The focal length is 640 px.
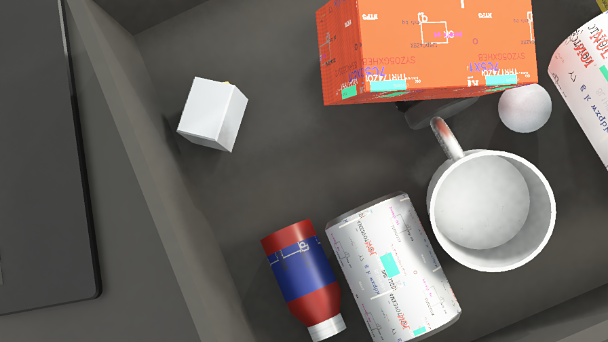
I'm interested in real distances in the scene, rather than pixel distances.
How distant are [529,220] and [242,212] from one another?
24.6 cm

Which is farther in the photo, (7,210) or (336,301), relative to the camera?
(7,210)

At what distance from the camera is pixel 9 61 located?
60.9cm

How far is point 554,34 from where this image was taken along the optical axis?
56.4 centimetres

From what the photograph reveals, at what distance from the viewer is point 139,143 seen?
472mm

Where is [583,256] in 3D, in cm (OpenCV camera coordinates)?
(23.6, 7.2, 53.9)

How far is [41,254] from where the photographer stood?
0.58m

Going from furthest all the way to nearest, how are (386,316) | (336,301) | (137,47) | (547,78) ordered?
(137,47)
(547,78)
(336,301)
(386,316)

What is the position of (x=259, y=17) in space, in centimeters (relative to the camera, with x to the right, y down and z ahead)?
(-4.1, -14.3, 59.6)

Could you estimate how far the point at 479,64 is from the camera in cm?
42.3

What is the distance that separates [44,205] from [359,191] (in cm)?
28.9

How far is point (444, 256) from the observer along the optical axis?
55.1cm

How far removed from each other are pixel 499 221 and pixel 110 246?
1.143 feet

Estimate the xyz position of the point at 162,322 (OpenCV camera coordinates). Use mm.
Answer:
(-127, 136, 574)

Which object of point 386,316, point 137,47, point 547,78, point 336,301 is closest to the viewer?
point 386,316

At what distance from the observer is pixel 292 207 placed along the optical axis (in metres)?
0.57

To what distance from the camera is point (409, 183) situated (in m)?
0.56

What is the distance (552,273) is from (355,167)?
189mm

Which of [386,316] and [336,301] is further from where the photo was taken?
[336,301]

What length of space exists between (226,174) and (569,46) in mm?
303

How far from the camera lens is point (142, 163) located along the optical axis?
469mm

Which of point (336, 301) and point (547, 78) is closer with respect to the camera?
point (336, 301)

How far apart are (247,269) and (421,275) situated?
0.535 ft
